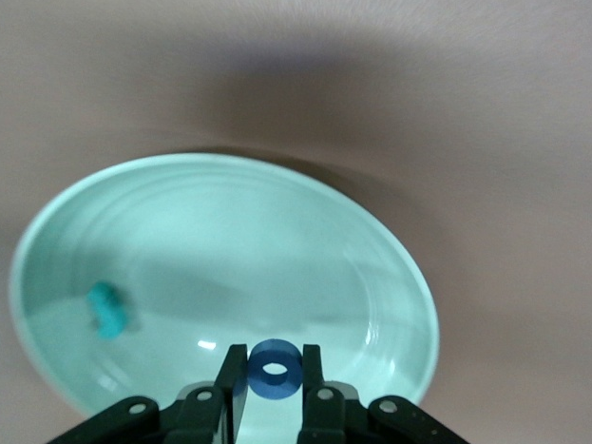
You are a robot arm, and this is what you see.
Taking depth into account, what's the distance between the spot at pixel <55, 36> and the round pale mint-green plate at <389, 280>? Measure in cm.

The round pale mint-green plate at <389, 280> lies at a distance from the spot at pixel <55, 36> of about 16.8 cm.

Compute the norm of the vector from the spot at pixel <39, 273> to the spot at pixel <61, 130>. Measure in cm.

The segment joining the spot at pixel <39, 273> and the spot at pixel <61, 130> has a length of 6.6 cm.

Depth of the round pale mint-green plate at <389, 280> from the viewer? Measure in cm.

Measured from the camera, the round pale mint-green plate at <389, 280> is 17.0 cm away.

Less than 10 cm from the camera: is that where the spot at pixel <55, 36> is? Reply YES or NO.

NO

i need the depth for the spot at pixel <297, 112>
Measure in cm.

From the lens, the spot at pixel <297, 112> is about 14.7 cm away.

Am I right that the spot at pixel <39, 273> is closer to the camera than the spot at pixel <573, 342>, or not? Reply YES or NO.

YES

